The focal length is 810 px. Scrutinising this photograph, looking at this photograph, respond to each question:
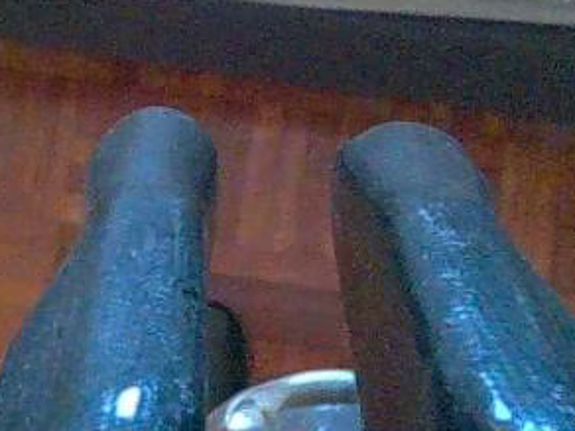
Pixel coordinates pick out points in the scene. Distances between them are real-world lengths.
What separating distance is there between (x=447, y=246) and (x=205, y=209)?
28mm

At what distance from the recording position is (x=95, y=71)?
66.8cm

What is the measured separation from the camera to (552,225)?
71.2 cm

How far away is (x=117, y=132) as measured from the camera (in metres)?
0.099

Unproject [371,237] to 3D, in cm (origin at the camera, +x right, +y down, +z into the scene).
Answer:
(0.8, 0.2, 8.4)

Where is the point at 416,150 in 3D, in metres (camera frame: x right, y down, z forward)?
(0.014, -0.007, 0.089)

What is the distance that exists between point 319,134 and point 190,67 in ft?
0.422

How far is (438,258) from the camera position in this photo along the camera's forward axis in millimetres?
72

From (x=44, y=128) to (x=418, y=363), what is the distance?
0.644 meters

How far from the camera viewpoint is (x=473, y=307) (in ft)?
0.219

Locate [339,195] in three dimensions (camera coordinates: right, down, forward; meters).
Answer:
(0.006, -0.003, 0.100)

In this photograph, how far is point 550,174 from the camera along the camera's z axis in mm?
712

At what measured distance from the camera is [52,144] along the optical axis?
2.189ft

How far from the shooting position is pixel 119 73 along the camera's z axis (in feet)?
2.203

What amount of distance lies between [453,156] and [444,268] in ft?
0.073

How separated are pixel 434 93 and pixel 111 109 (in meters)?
0.272

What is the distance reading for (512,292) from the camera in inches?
2.70

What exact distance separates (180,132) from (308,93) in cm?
60.4
